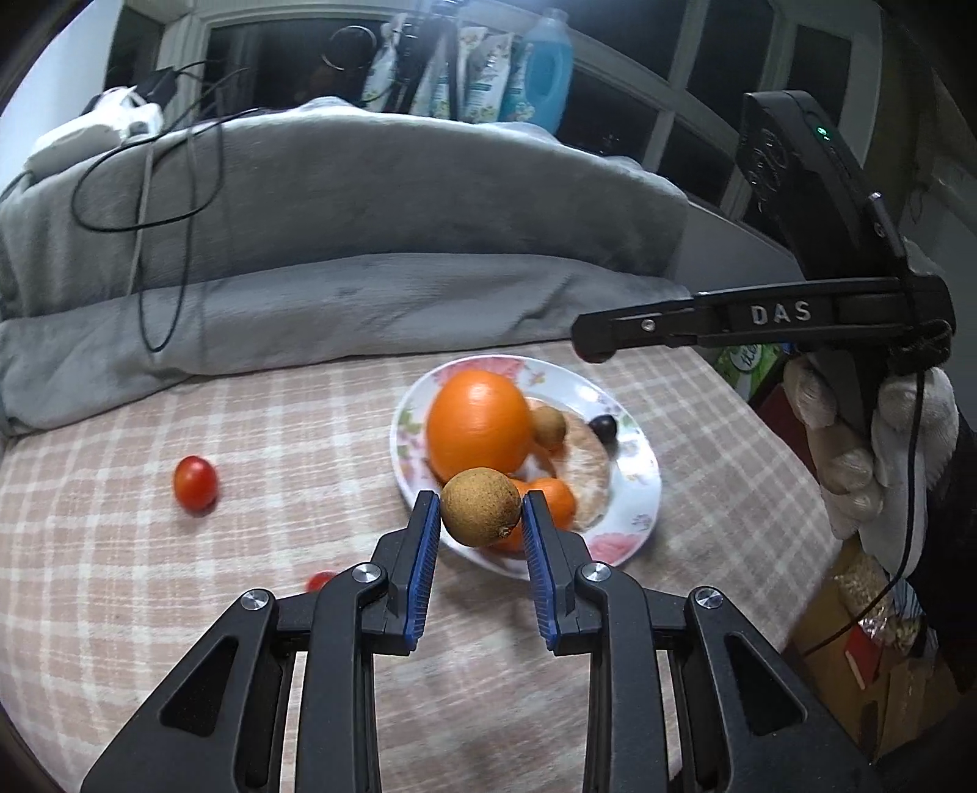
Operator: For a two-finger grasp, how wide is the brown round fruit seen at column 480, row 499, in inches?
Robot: 1.0 inches
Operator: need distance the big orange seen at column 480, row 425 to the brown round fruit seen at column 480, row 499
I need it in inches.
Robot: 3.4 inches
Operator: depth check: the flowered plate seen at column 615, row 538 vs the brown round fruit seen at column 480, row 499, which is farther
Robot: the flowered plate
